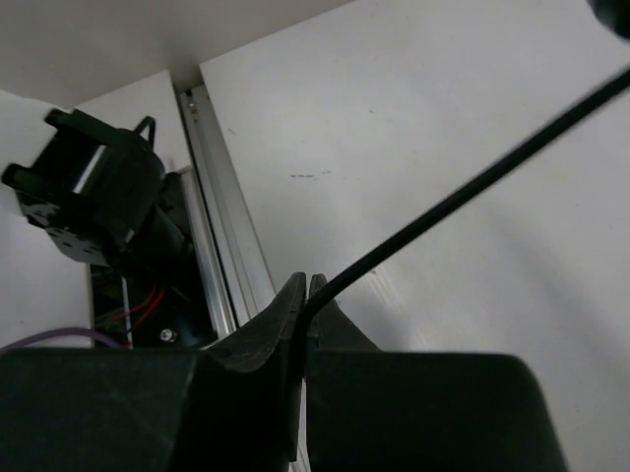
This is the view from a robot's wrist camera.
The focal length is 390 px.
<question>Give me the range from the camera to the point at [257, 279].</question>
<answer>13.6 inches</answer>
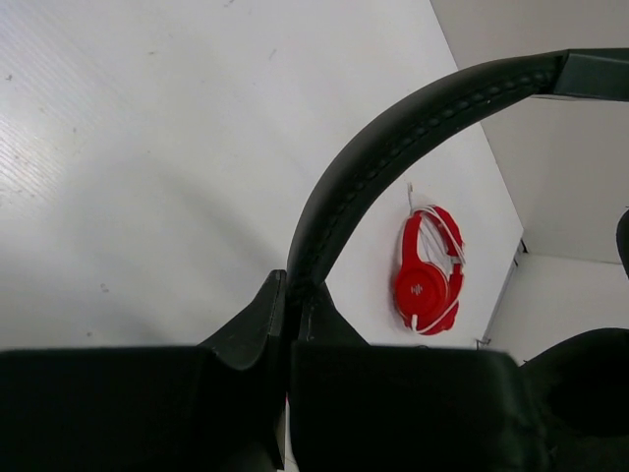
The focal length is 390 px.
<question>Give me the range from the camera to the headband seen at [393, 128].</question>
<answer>3.8 inches</answer>
